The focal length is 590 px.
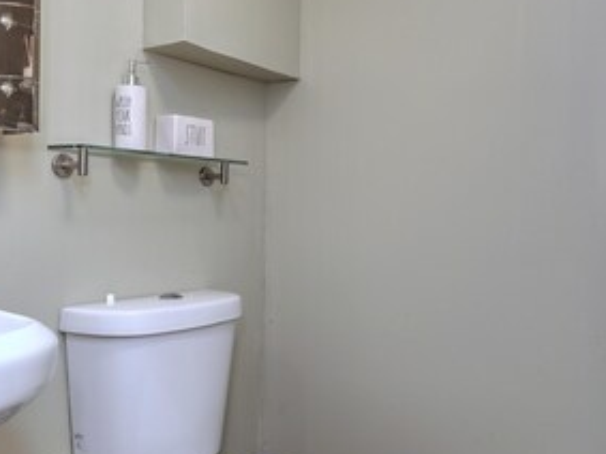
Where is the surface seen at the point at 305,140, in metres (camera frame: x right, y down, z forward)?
(0.01, -0.24, 1.68)

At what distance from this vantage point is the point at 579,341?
1270 mm

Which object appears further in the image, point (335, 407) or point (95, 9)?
point (335, 407)

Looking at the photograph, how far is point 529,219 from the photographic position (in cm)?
132

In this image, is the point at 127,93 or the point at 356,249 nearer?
the point at 127,93

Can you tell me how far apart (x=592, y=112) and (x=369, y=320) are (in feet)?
2.44

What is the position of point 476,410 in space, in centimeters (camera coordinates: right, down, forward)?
(42, 44, 141)

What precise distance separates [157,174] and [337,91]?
20.9 inches

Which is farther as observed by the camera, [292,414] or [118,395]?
[292,414]

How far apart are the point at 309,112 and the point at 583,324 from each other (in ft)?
2.94

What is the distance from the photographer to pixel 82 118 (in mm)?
1283

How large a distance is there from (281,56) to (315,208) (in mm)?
421

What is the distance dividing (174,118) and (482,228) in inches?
30.0

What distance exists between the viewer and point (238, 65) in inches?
60.0

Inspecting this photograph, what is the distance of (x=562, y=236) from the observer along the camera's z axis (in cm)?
128

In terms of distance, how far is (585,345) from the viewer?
1.26 m

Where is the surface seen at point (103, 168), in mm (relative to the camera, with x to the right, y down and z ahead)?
(-428, -129, 1331)

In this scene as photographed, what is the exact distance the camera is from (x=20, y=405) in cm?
72

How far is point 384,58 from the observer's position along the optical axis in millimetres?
1531

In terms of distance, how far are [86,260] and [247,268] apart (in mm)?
504

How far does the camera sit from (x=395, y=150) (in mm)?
1515
